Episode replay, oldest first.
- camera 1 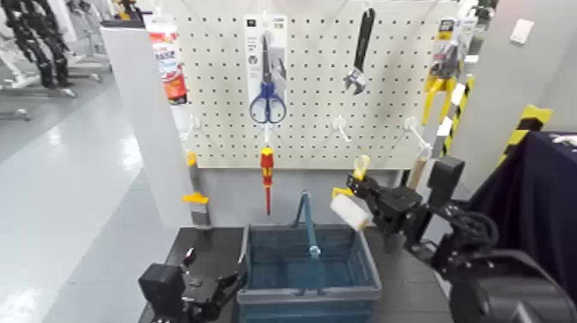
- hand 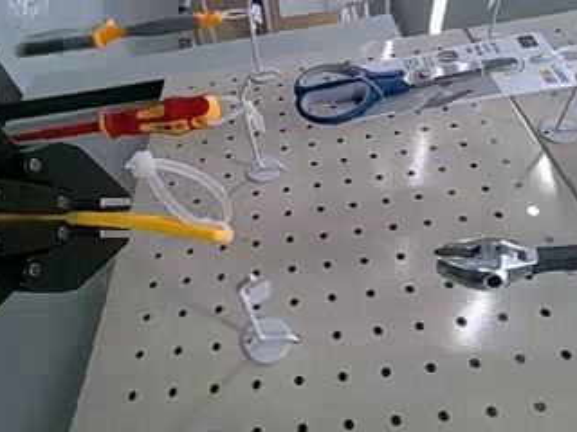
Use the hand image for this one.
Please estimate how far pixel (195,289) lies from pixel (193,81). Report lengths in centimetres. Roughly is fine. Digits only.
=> 31
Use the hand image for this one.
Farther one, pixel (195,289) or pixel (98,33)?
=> pixel (98,33)
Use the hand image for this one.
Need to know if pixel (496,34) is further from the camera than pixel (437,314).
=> Yes.
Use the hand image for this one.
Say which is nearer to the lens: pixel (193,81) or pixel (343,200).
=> pixel (343,200)
